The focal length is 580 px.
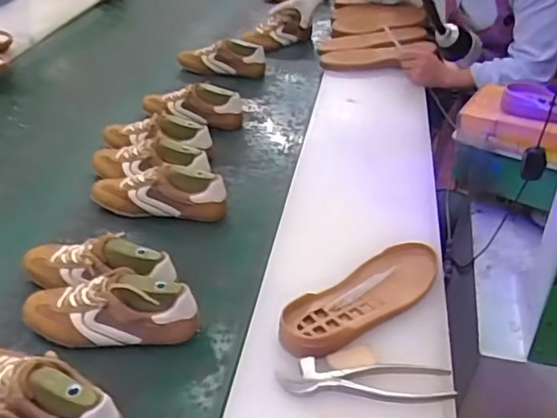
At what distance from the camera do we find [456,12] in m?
1.36

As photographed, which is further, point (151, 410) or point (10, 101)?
point (10, 101)

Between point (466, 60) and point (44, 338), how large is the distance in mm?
671

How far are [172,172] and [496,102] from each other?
60.3cm

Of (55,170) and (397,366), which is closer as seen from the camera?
(397,366)

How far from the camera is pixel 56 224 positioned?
101.8 centimetres

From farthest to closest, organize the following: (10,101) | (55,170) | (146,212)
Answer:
(10,101), (55,170), (146,212)

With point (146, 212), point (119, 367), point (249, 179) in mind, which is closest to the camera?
point (119, 367)

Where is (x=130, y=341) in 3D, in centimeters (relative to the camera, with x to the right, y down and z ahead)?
(-19.7, 17.6, 77.3)

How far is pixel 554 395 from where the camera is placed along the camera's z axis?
80.6 cm

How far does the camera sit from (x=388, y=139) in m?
1.24

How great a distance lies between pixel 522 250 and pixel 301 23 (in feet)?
3.52

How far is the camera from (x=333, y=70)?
1460 mm

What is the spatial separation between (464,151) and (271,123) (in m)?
0.48

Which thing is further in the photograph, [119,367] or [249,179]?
[249,179]

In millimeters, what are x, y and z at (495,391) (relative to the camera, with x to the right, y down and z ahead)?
(310, 260, 820)

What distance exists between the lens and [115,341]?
30.40 inches

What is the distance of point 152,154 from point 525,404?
73.7 cm

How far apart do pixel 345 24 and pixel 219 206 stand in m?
0.89

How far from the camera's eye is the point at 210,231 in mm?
1007

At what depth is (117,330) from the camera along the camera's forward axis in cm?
76.4

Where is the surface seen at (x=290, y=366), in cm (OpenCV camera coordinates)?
(1.4, 18.1, 66.2)

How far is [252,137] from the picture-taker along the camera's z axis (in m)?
1.26
